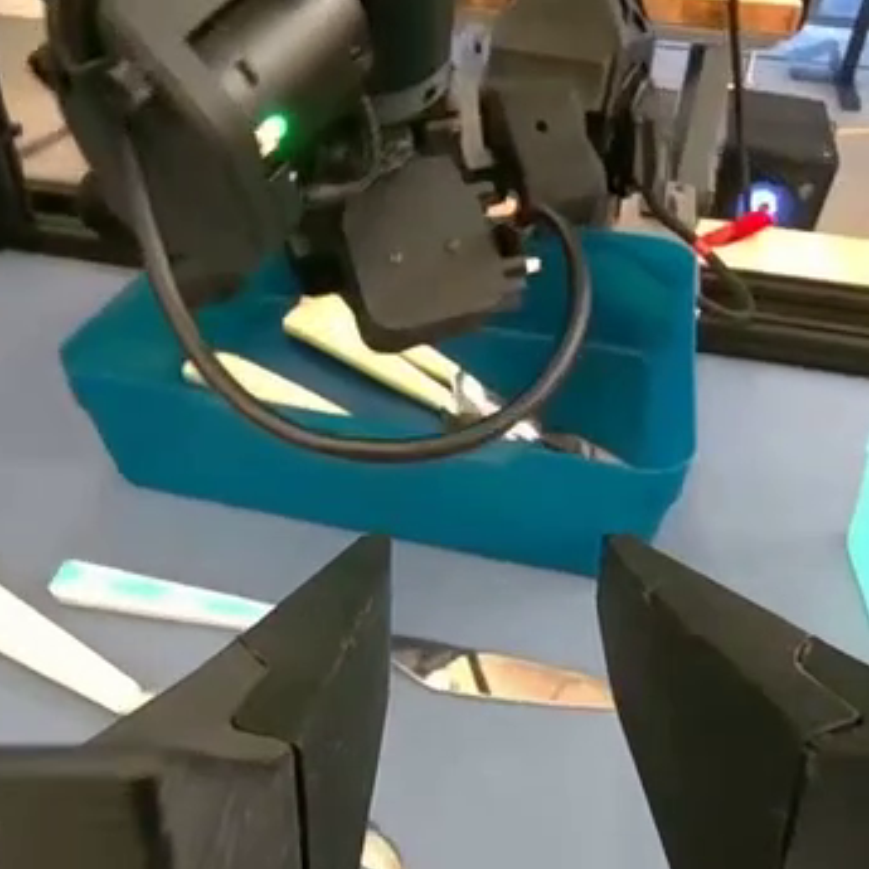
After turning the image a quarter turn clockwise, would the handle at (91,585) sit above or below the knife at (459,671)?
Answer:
above
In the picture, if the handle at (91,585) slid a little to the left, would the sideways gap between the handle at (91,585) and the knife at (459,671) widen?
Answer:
yes
